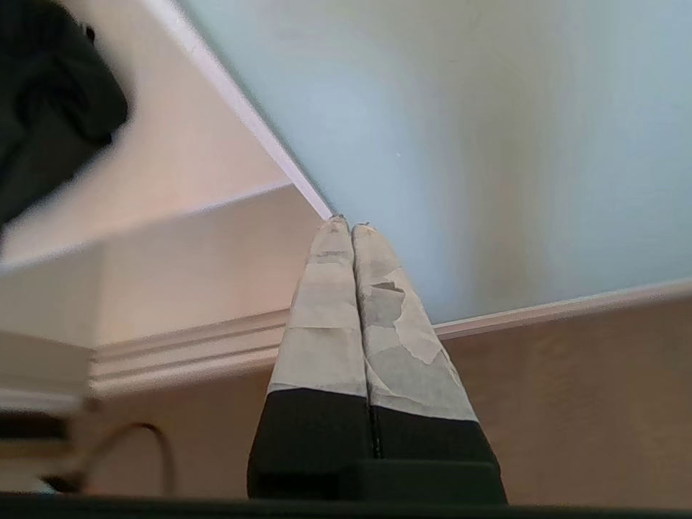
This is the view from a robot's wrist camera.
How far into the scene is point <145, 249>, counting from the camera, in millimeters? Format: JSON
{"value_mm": 1143}
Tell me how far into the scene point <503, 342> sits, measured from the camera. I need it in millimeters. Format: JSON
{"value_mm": 933}
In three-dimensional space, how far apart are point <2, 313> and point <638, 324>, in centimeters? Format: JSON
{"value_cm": 120.6}
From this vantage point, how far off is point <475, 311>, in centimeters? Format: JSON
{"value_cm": 82.5}
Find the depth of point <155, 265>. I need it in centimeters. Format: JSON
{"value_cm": 112.1}
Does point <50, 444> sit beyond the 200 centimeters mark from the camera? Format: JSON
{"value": false}
